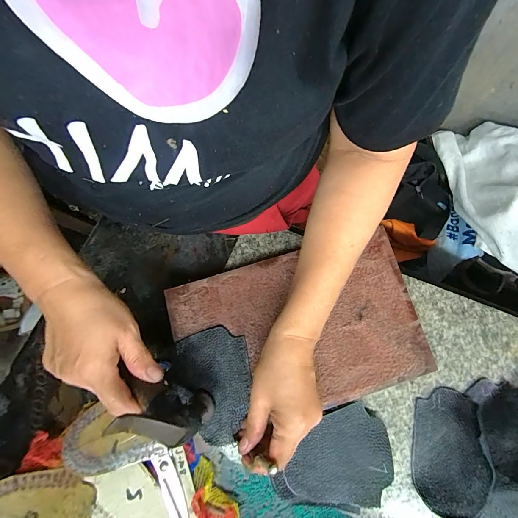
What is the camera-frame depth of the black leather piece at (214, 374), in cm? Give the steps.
Edges: (214, 326), (214, 446)
True span across the line of sight: about 13.1 cm
Span in the image = 446 - 326 = 120 px
Focal length: about 300 px
Distance from the camera = focal length * true span / span in the image = 300 * 13.1 / 120 = 32.8 cm
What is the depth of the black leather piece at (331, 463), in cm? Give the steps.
Edges: (271, 478), (394, 478)
True span across the line of sight: about 13.2 cm
Span in the image = 394 - 271 = 123 px
Distance from the camera = focal length * true span / span in the image = 300 * 13.2 / 123 = 32.2 cm
